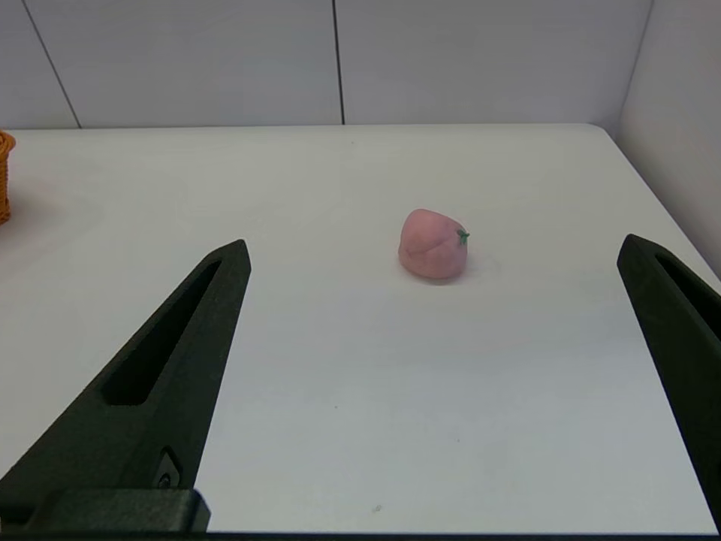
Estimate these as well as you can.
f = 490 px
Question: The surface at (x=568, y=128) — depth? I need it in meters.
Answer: 0.619

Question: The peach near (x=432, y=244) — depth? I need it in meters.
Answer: 0.372

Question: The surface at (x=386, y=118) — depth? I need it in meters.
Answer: 0.651

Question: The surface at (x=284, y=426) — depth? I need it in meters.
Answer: 0.297

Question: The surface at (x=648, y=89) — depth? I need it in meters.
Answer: 0.547

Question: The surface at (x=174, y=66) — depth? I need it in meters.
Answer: 0.630

